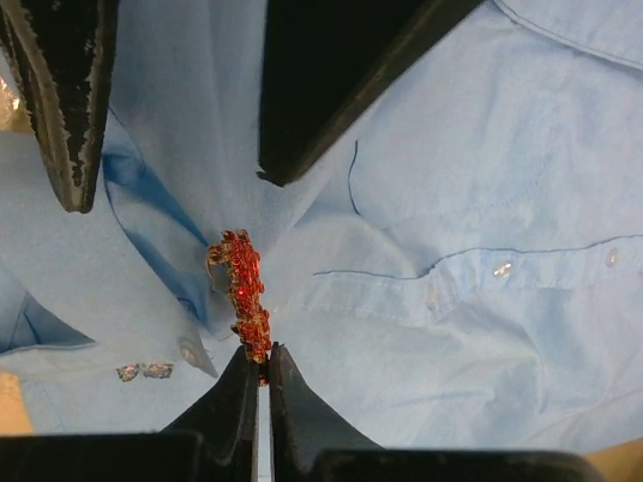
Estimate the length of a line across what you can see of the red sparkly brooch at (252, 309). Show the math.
Actual span ≈ 3.4 cm
Edges: (222, 235), (270, 350)
Span in pixels = √((270 - 222)² + (350 - 235)²) = 125 px
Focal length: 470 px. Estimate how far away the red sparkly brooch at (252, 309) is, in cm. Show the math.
Distance from the camera = focal length · actual span / span in pixels = 470 · 3.4 / 125 = 12.8 cm
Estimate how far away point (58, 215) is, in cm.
14.1
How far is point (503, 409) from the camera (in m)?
0.366
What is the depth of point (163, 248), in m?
0.146
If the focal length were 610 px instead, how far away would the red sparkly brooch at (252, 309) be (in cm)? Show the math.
Distance from the camera = focal length · actual span / span in pixels = 610 · 3.4 / 125 = 16.6 cm
